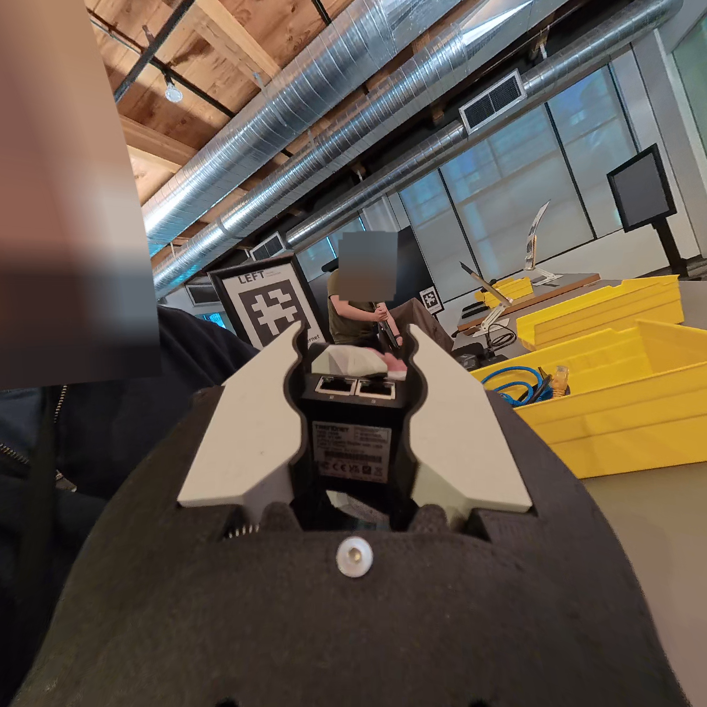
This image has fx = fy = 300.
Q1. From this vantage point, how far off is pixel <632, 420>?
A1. Depth: 29.4 centimetres.

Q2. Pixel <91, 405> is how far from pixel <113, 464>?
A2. About 5.8 centimetres apart.

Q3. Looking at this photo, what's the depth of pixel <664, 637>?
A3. Approximately 18.5 centimetres.

